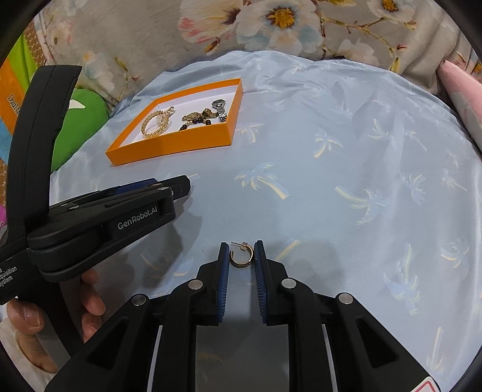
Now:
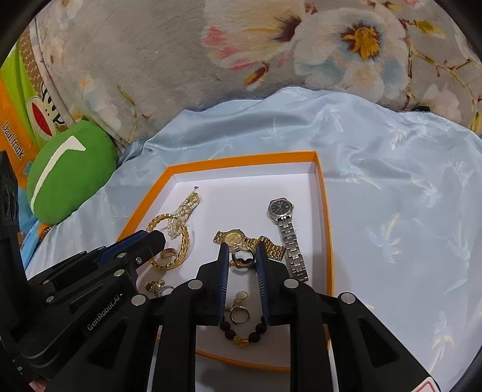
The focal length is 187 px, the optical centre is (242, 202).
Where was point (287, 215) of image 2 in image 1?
[221, 104]
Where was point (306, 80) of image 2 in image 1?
[245, 46]
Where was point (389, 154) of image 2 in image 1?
[289, 76]
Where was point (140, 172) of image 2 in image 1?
[132, 111]
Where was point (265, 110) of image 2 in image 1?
[215, 64]
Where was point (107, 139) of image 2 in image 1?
[101, 99]
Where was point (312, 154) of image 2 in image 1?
[238, 80]
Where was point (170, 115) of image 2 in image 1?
[154, 76]
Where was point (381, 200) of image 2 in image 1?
[278, 95]
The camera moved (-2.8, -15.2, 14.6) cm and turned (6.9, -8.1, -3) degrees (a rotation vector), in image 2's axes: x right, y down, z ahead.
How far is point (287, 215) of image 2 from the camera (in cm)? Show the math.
Match in image 1: (221, 104)
Lens distortion: too large to triangulate
Depth ≈ 17.4 cm
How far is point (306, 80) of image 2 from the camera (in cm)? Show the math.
Match in image 1: (245, 46)
Lens distortion: too large to triangulate
Depth ≈ 25.8 cm
